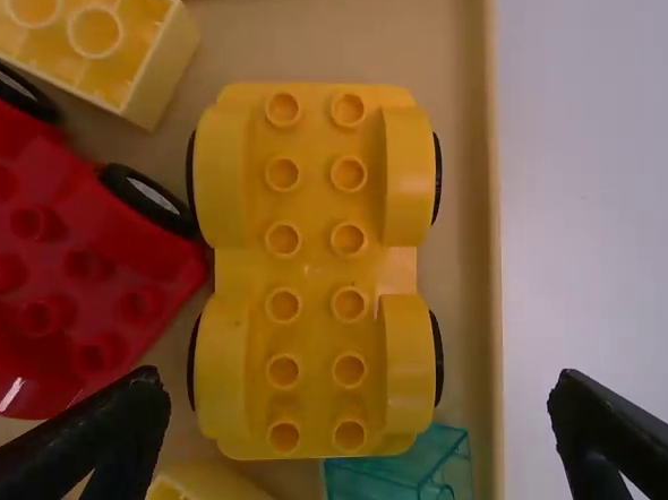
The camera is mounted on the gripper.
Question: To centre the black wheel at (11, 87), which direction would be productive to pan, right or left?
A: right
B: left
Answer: B: left

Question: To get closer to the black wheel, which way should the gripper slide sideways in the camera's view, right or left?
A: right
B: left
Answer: B: left

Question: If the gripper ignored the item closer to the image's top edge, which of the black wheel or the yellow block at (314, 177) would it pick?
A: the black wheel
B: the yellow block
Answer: B: the yellow block

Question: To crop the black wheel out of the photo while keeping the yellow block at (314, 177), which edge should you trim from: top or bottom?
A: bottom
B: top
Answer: B: top

